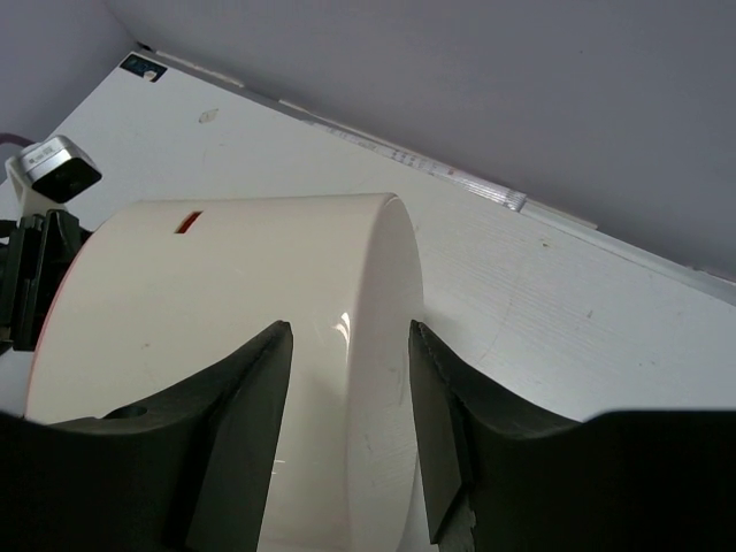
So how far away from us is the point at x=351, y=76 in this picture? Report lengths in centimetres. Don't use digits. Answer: Fifty-one centimetres
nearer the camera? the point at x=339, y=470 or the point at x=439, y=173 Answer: The point at x=339, y=470
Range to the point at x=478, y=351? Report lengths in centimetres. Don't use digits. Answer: Forty-two centimetres
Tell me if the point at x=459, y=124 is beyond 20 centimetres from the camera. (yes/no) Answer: Yes
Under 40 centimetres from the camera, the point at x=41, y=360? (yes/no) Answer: Yes
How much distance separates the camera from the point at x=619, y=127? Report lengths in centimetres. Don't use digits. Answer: Thirty-five centimetres
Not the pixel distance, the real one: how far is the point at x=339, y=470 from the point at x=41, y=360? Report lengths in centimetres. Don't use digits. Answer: Sixteen centimetres
